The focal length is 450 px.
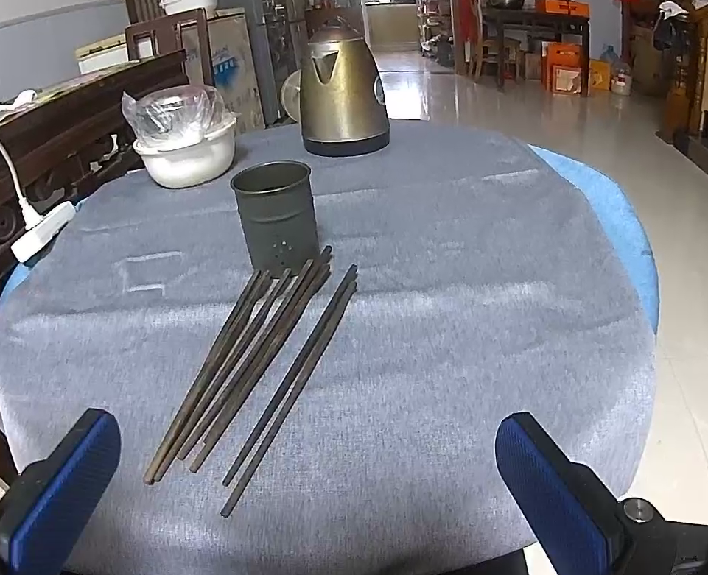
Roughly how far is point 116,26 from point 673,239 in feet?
10.41

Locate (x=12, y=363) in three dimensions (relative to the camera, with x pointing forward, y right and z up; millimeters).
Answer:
(381, -363, -85)

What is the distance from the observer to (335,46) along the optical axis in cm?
67.7

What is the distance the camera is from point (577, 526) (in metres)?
0.08

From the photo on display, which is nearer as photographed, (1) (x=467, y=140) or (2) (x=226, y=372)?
(2) (x=226, y=372)

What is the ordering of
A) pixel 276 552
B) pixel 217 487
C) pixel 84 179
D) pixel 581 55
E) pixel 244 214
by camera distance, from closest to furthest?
pixel 276 552, pixel 217 487, pixel 244 214, pixel 84 179, pixel 581 55

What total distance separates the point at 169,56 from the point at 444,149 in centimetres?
75.0

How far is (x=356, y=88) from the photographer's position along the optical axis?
0.71 meters

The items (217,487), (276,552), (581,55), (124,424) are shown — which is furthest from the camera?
(581,55)

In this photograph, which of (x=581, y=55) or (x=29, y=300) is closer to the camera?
(x=29, y=300)

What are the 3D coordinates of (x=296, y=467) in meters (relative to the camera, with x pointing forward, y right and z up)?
(0.294, -0.037, -0.124)

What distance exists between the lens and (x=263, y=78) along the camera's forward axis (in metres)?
3.01

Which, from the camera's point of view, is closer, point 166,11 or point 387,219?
point 387,219

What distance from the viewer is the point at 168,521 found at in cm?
25.6

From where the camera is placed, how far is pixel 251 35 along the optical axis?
280.4cm

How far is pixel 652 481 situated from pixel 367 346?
0.93m

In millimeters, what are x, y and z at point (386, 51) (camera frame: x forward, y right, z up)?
(4722, 430, 2702)

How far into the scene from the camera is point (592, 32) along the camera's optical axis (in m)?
3.85

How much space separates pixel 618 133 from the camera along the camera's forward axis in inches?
108.25

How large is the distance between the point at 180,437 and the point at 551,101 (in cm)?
399.2

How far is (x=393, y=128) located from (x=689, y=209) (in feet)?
6.18

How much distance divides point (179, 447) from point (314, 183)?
475 millimetres

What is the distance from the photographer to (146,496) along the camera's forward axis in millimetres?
270
